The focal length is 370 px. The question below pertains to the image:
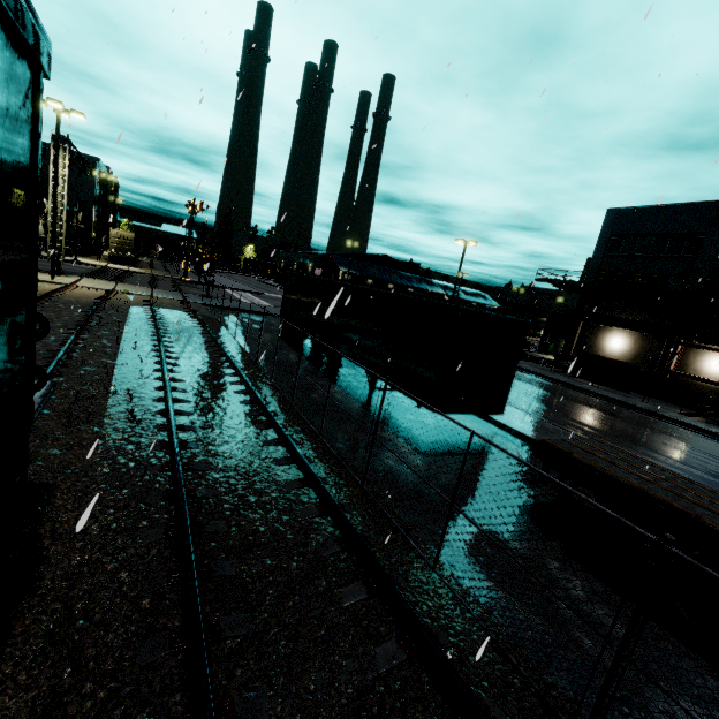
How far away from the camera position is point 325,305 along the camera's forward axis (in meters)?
16.4

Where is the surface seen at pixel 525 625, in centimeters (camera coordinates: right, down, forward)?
(205, 328, 456)

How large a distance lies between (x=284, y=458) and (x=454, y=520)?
134 inches

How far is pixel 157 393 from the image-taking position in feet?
28.9

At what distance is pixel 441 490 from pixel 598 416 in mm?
13822

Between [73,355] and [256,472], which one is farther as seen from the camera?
[73,355]

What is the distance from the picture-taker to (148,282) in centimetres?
3376

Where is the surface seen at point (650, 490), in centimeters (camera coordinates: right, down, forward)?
(487, 220, 623)

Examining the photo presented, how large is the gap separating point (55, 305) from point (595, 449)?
20.2m

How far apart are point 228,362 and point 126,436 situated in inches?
235

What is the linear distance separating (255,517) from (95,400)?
17.2ft

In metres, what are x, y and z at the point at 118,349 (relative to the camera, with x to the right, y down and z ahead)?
(-7.89, -0.32, 11.93)

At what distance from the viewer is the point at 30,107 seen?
9.76 ft

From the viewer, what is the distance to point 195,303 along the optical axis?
25862mm

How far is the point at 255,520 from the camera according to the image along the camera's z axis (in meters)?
5.19

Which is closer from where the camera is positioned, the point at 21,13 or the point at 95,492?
the point at 21,13

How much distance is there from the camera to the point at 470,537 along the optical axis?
6413mm

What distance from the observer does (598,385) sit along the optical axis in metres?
26.2

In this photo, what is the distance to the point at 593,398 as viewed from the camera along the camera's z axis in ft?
75.0

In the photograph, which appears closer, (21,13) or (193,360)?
(21,13)

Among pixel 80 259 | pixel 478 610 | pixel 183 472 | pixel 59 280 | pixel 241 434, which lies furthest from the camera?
pixel 80 259

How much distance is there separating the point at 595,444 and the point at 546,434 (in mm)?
4112

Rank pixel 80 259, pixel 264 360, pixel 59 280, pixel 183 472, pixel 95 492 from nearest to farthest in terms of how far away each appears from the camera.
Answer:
pixel 95 492
pixel 183 472
pixel 264 360
pixel 59 280
pixel 80 259
